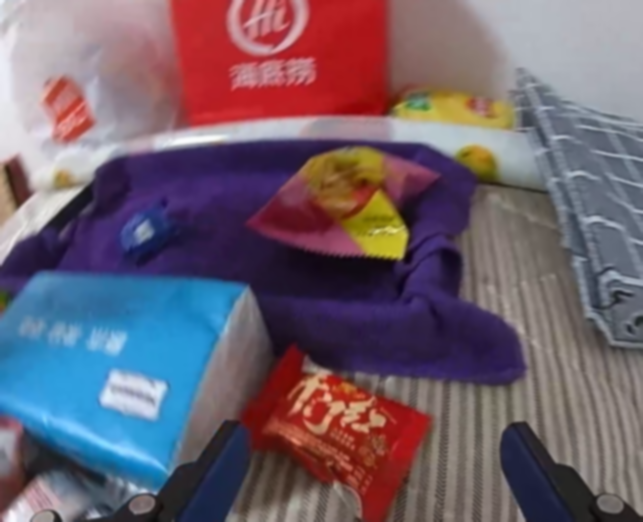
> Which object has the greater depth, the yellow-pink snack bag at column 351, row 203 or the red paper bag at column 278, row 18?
The red paper bag.
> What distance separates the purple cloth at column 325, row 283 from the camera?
8.9 in.
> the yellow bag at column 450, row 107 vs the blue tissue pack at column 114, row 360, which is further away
The yellow bag.
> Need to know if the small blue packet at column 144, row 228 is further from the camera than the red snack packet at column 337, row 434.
Yes.
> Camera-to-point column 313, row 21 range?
12.6 in.
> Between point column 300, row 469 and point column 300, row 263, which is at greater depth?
Point column 300, row 263.
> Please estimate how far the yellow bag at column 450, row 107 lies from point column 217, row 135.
9.5 in.
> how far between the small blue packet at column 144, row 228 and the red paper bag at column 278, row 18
9.4 in.
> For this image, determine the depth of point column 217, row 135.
14.3 in.
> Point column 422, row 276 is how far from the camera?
7.1 in.
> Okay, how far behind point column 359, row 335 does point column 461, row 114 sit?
7.7 in.
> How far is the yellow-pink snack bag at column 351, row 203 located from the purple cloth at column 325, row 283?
2.0 in.
